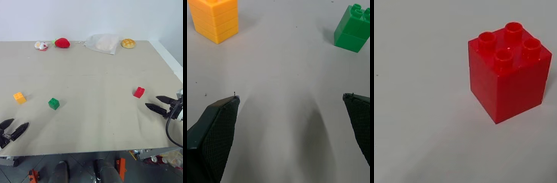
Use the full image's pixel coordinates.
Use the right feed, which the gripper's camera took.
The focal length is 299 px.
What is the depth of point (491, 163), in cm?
14.4
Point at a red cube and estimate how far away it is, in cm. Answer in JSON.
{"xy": [510, 72], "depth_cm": 13.4}
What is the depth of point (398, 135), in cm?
16.0
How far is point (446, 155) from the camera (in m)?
0.149
